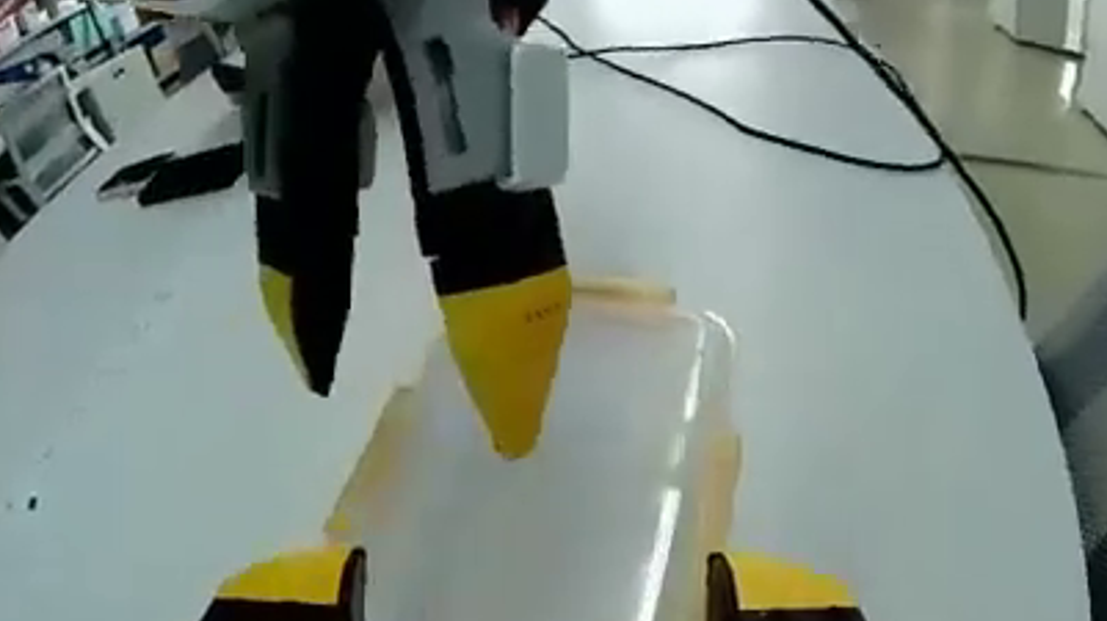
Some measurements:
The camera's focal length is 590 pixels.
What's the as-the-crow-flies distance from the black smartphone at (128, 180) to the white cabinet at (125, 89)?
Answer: 99.1 inches
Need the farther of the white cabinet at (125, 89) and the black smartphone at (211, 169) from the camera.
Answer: The white cabinet
